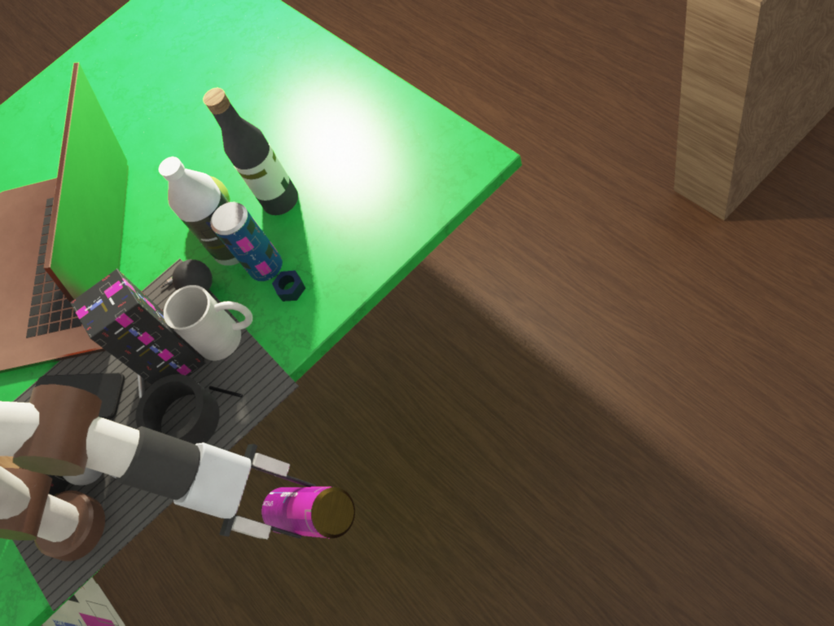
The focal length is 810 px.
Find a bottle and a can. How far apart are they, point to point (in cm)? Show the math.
Bottle: at (252, 156), depth ≈ 112.6 cm
Can: at (246, 241), depth ≈ 110.1 cm
Offset in the image plane ≈ 12.1 cm
Depth offset = 112.6 - 110.1 = 2.5 cm
Distance = sqrt(offset in the image plane^2 + depth offset^2) = sqrt(12.1^2 + 2.5^2) = 12.4 cm
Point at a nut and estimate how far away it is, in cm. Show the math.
Location: (284, 281)
Edge pixels: (280, 271), (296, 300)
Apparent size = sqrt((296 - 280)^2 + (300 - 271)^2) = 33 px
True size ≈ 4.9 cm
Depth = focal length * true size / apparent size = 810 * 4.9 / 33 = 120.3 cm
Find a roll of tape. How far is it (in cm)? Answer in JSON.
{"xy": [167, 396], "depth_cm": 111.1}
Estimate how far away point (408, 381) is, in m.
1.985
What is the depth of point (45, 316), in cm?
123.7
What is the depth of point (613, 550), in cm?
169.4
